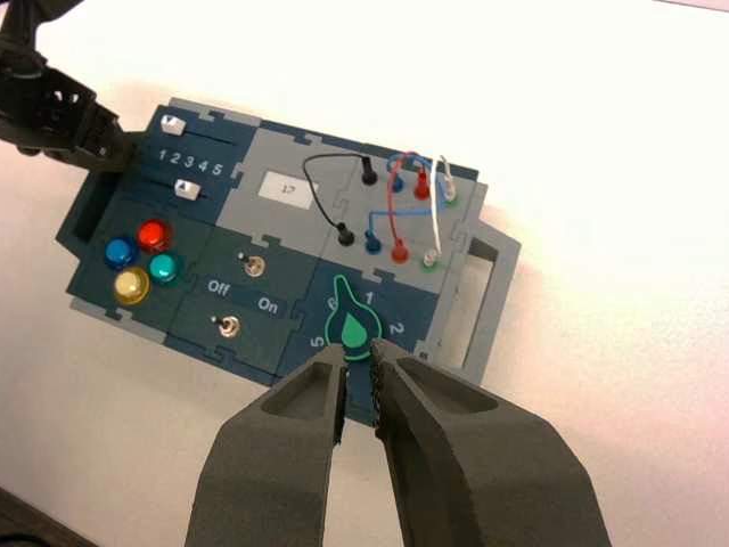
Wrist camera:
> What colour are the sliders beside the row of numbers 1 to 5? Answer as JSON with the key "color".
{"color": "white"}
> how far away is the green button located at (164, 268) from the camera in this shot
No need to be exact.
388 mm.
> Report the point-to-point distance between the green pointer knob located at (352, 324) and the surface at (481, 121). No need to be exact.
276 mm.
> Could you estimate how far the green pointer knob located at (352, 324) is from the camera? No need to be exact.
347 mm.
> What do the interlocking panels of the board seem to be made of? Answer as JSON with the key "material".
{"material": "plastic"}
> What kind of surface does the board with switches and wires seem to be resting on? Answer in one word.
Table
